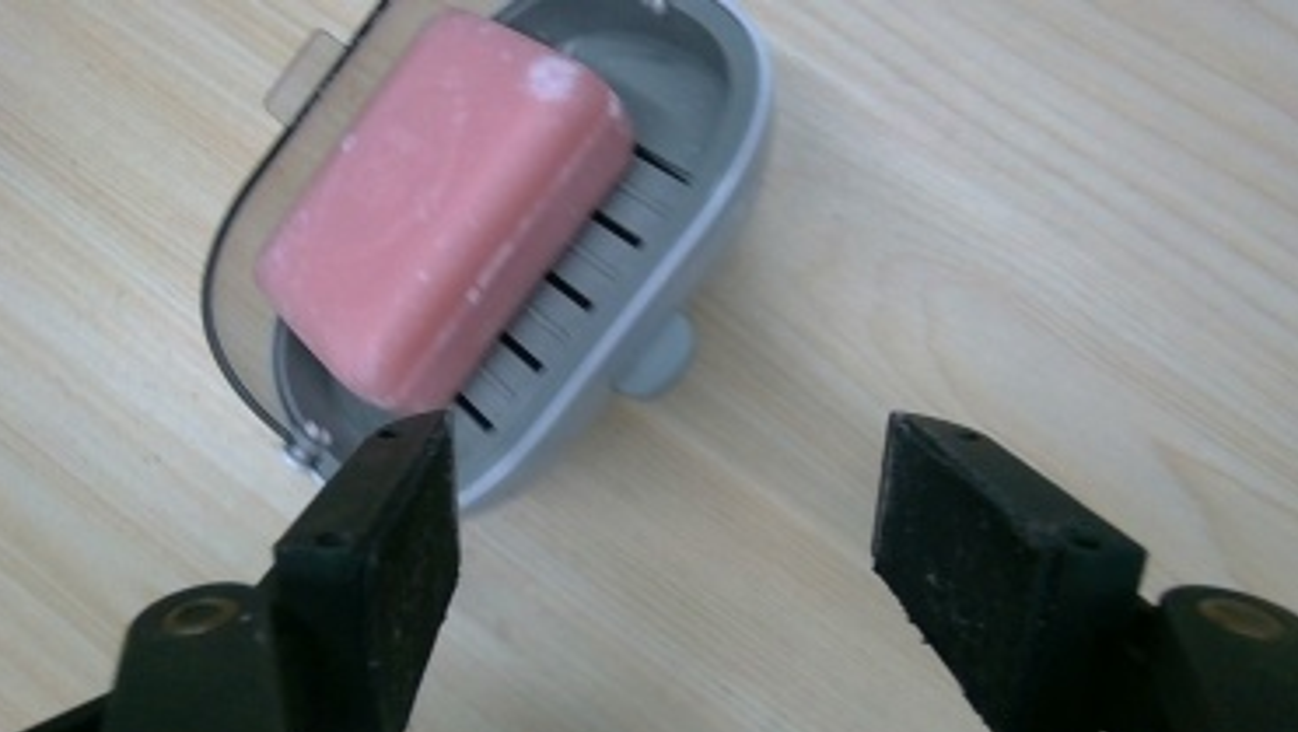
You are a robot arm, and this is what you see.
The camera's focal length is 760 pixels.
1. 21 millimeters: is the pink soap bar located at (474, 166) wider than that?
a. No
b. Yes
b.
